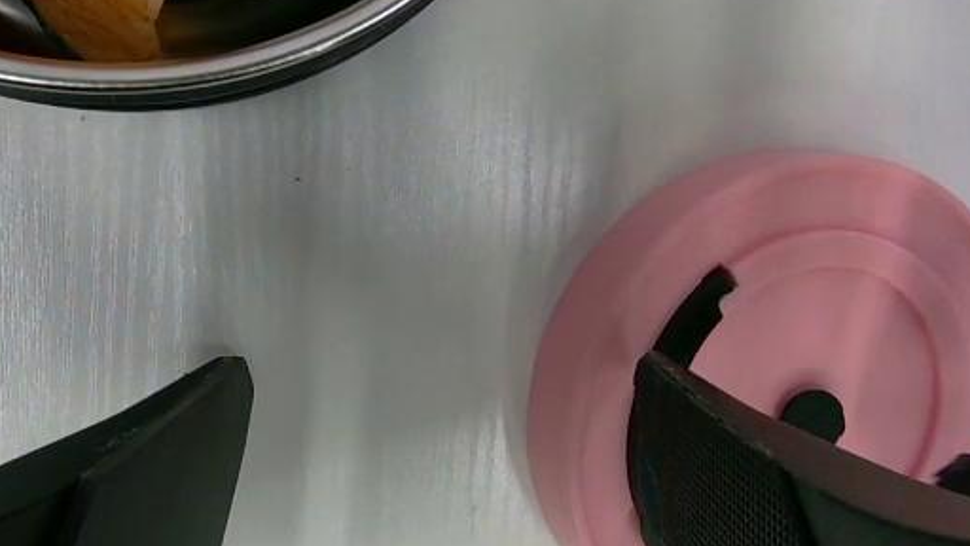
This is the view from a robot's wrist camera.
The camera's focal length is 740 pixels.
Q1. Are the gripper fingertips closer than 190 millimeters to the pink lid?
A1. Yes

